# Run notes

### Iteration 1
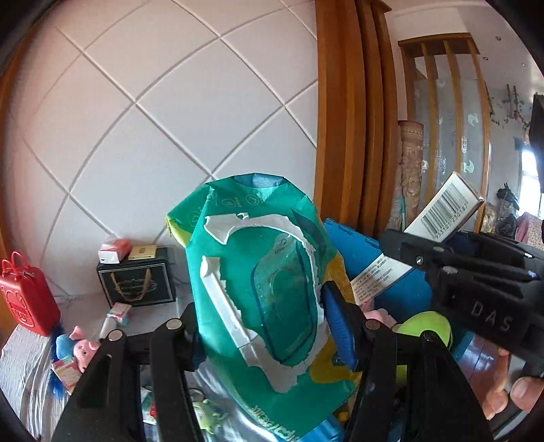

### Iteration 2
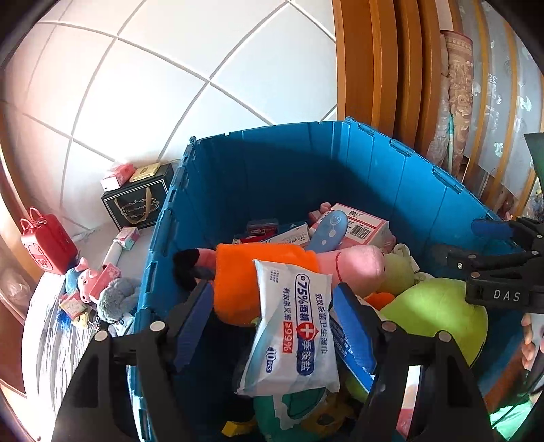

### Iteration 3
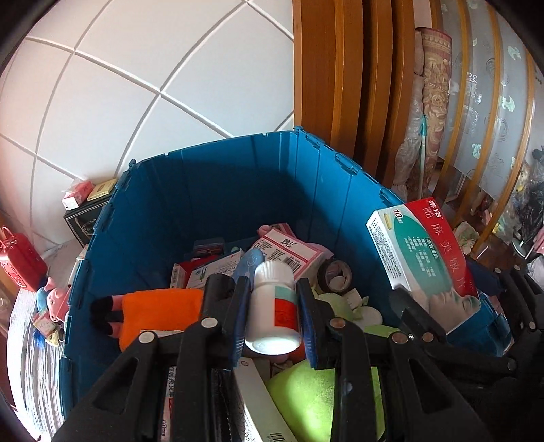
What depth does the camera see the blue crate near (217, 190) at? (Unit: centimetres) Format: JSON {"estimate_cm": 48.7}
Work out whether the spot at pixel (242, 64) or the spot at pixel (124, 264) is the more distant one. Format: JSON {"estimate": "spot at pixel (242, 64)"}
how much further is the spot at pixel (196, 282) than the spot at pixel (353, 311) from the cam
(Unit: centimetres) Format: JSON {"estimate_cm": 9.0}
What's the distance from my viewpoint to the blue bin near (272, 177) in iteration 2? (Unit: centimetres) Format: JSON {"estimate_cm": 52.0}
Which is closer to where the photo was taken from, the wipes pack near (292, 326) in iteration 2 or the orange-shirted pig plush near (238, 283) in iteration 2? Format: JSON {"estimate": "wipes pack"}
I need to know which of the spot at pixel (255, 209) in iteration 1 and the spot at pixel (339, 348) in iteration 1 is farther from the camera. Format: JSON {"estimate": "spot at pixel (255, 209) in iteration 1"}
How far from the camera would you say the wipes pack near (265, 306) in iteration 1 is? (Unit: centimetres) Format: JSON {"estimate_cm": 8.4}
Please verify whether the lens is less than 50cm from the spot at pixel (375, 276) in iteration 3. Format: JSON {"estimate": true}
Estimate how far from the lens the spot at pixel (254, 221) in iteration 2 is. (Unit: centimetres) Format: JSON {"estimate_cm": 56.0}
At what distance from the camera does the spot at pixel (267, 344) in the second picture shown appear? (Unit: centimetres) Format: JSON {"estimate_cm": 11.6}
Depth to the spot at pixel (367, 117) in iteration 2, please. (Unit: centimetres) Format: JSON {"estimate_cm": 60.6}
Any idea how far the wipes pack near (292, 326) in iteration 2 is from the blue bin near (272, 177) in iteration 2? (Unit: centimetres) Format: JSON {"estimate_cm": 44.1}
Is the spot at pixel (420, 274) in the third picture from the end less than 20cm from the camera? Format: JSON {"estimate": false}
